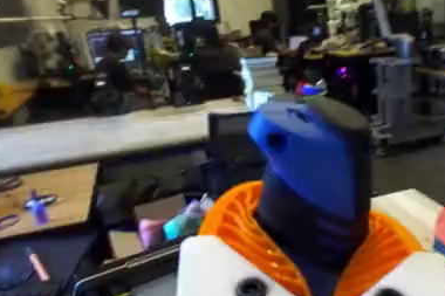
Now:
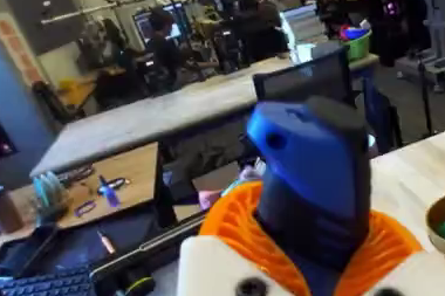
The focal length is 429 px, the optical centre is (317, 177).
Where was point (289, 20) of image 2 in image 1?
[249, 67]
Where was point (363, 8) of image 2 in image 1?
[318, 68]
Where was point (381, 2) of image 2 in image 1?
[334, 66]
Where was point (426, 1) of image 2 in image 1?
[378, 73]
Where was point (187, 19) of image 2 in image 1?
[144, 46]
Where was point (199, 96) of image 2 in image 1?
[148, 124]
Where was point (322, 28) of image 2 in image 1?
[280, 80]
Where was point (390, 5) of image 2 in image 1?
[343, 69]
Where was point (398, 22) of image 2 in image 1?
[349, 87]
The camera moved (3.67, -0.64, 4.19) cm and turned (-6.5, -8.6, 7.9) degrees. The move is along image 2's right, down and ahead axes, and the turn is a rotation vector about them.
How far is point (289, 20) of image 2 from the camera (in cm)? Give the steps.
In image 1: (249, 67)
Lens distortion: small
Without the rotation = (249, 67) rotated by (6.5, 8.6, -7.9) degrees = (294, 22)
Disparity in x = 294 − 289 = 5 px, too small to triangulate
Estimated depth ≈ 266.4 cm
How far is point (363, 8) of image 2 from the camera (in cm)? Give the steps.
In image 1: (318, 68)
Lens distortion: small
Without the rotation = (318, 68) rotated by (6.5, 8.6, -7.9) degrees = (365, 10)
Disparity in x = 365 − 363 = 2 px, too small to triangulate
Estimated depth ≈ 495.8 cm
